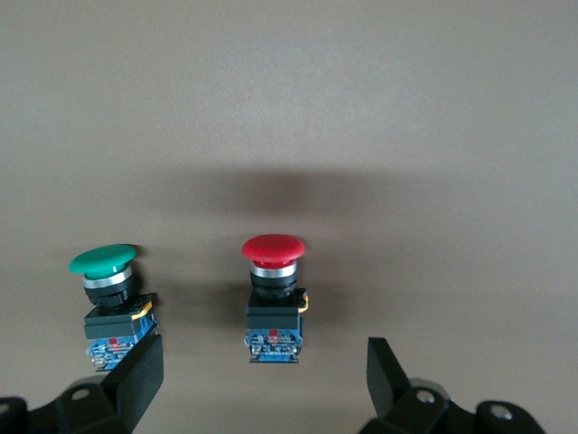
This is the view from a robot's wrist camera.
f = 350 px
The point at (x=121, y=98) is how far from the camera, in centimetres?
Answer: about 22.1 cm
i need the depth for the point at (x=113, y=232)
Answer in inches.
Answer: about 9.4 in
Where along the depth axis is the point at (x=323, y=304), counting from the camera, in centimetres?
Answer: about 24.6 cm
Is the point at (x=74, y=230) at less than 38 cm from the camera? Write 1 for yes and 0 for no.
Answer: 1
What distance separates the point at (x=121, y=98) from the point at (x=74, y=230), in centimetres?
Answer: about 9.6 cm
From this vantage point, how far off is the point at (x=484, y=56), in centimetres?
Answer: about 21.0 cm
